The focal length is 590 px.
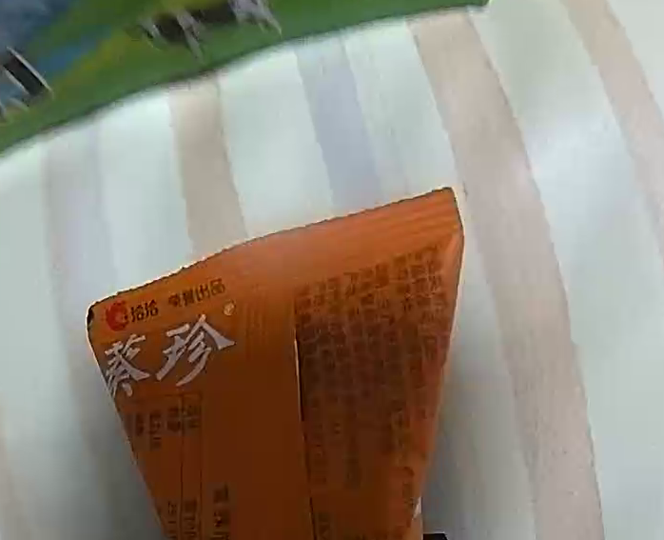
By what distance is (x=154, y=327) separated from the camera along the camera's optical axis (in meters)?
0.082

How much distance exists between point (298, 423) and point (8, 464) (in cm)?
9.7

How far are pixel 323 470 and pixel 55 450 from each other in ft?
0.277

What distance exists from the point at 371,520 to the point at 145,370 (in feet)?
0.130

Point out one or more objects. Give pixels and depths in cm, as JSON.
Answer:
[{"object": "orange snack pouch", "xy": [284, 447], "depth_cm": 7.9}]

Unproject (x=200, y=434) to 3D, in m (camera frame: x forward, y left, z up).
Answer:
(0.079, 0.019, -0.023)

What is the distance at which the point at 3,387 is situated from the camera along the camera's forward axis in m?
0.134

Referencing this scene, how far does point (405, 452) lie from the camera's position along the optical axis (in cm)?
7.8

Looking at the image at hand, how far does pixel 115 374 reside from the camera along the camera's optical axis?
8.2cm

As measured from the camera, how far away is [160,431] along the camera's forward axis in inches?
3.15

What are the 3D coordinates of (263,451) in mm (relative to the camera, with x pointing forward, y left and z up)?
(79, 9, -25)

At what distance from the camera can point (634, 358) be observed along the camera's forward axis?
117 millimetres

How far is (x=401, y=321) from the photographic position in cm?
7.9

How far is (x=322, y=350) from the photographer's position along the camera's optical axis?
0.079 meters
